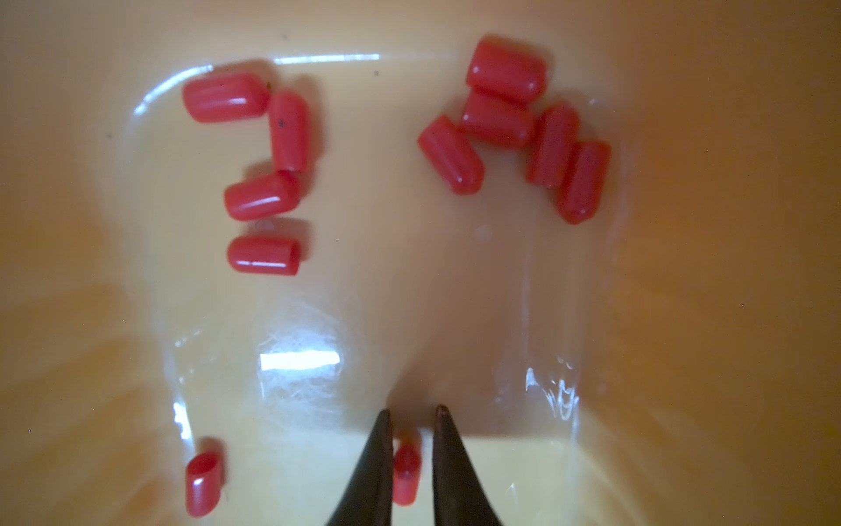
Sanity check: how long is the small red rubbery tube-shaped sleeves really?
1.7 cm
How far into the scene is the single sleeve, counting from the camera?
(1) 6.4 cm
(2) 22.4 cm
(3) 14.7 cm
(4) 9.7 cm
(4)
